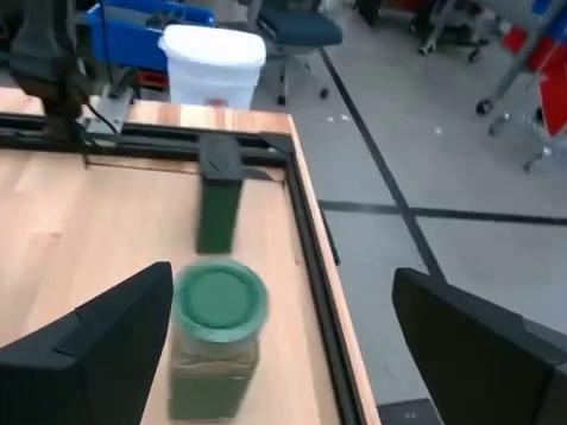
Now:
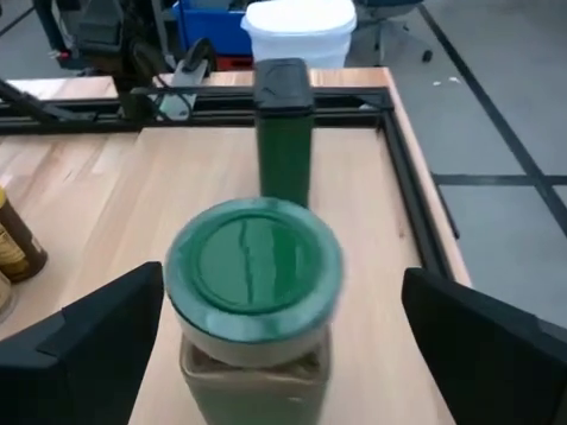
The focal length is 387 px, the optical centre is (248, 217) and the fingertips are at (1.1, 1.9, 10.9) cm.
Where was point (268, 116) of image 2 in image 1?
[210, 185]
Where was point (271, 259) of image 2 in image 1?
[230, 297]
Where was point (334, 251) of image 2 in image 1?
[264, 292]
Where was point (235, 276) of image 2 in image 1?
[212, 306]
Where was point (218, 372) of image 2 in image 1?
[194, 363]
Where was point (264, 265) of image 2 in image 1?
[226, 300]
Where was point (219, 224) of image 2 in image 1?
[199, 276]
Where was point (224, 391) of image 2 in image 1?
[192, 376]
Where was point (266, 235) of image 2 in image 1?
[226, 283]
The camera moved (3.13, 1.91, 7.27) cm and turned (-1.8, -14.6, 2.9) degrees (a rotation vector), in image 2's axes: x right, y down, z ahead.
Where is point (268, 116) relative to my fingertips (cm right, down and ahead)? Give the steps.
Match in image 1: (210, 185)
Lens distortion: small
With the camera's turn undone = (210, 185) rotated by (1.8, 14.6, -2.9) degrees = (307, 172)
Parallax in y = 172 - 116 = 56 px
Pixels from centre = 172 - 217 = -45 px
Depth = (focal length * move down - pixels from centre * move ahead) / parallax = (387 * 1.91 - (-45) * 7.27) / 56 = (739.17 - (-327.15)) / 56 = 1066.32 / 56 = 19.0 cm
Right of the camera = (x - centre x) * depth / focal length = (268 - 248) * 19.0 / 387 = 1.0 cm
Down from the camera = (y - centre y) * depth / focal length = (116 - 217) * 19.0 / 387 = -5.0 cm
From the fingertips = (right, down, depth) - fingertips = (1.0, -5.0, 19.0) - (1.1, 1.9, 10.9) = (-0.1, -6.9, 8.1) cm
Between the fingers? no
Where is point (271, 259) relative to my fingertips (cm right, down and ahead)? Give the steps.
Match in image 1: (230, 297)
Lens distortion: small
With the camera's turn undone = (230, 297) rotated by (1.8, 14.6, -2.9) degrees = (333, 284)
Parallax in x = 333 - 271 = 62 px
Pixels from centre = 333 - 248 = 85 px
Depth = (focal length * move right - pixels from centre * move ahead) / parallax = (387 * 3.13 - 85 * 7.27) / 62 = (1211.31 - 617.95) / 62 = 593.36 / 62 = 9.6 cm
Right of the camera = (x - centre x) * depth / focal length = (271 - 248) * 9.6 / 387 = 0.6 cm
Down from the camera = (y - centre y) * depth / focal length = (259 - 217) * 9.6 / 387 = 1.0 cm
From the fingertips = (right, down, depth) - fingertips = (0.6, 1.0, 9.6) - (1.1, 1.9, 10.9) = (-0.5, -0.9, -1.3) cm
Between the fingers? maybe
